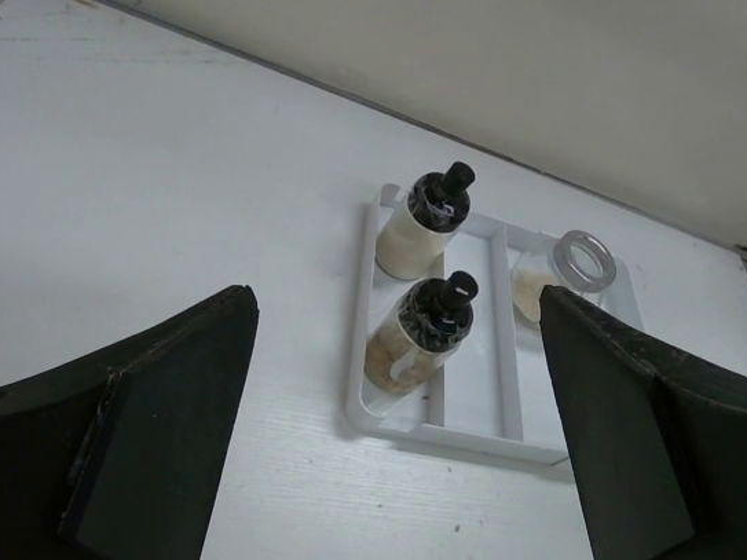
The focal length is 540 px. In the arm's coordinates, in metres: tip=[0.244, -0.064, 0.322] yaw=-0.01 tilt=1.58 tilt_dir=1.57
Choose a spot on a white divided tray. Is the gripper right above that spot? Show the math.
White divided tray: pixel (489, 402)
Going straight down, the gripper lands at: (221, 528)
Gap right in the picture ≈ 0.226 m
Gap up in the picture ≈ 0.130 m
Picture right, in the arm's axes = (cos(yaw), sin(yaw)) = (cos(-0.01), sin(-0.01)) = (1.000, -0.010)
Picture up, in the arm's axes = (-sin(yaw), cos(yaw)) = (0.010, 1.000)
Move = gap right · picture right + gap up · picture up = 0.226 · (1.000, -0.010) + 0.130 · (0.010, 1.000) = (0.227, 0.128) m
Target = tip + move = (0.244, -0.064) + (0.227, 0.128) = (0.471, 0.064) m
Length of the move = √(0.227² + 0.128²) = 0.261 m
Lined up (within 0.02 m)? 0.261 ≥ 0.02, so no
